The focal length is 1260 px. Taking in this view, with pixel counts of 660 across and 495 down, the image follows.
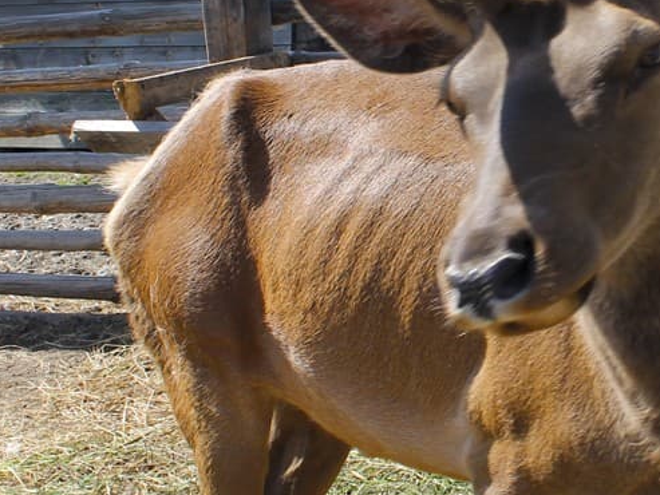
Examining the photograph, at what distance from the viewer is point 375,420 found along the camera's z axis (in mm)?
3805

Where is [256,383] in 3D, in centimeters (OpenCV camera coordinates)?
(-22, 43, 418)

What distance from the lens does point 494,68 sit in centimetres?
270

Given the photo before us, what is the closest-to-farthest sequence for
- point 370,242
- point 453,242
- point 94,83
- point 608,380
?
1. point 453,242
2. point 608,380
3. point 370,242
4. point 94,83

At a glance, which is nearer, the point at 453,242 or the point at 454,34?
the point at 453,242

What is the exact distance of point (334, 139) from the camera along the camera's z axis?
4049 millimetres

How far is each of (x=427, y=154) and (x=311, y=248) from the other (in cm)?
45

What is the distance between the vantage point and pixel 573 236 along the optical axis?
238 cm

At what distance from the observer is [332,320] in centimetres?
383

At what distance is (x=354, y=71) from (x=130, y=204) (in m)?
0.89

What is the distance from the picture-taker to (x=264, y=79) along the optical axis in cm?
436

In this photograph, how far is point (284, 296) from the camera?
3.98 metres

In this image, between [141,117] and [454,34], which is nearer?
[454,34]

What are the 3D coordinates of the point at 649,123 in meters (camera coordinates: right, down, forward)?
(0.68, -0.26, 2.61)

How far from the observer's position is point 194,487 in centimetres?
594

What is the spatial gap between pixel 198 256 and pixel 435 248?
34.4 inches

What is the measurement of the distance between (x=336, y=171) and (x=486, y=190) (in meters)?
1.53

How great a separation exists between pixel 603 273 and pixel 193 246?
1.67 m

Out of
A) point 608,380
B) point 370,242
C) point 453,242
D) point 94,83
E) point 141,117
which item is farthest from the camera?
point 94,83

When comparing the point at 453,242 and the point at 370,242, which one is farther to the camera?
the point at 370,242

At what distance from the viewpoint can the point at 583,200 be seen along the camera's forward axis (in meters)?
2.44

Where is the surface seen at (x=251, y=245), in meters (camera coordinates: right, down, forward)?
(-0.24, -0.01, 4.11)

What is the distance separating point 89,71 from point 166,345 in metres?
4.41
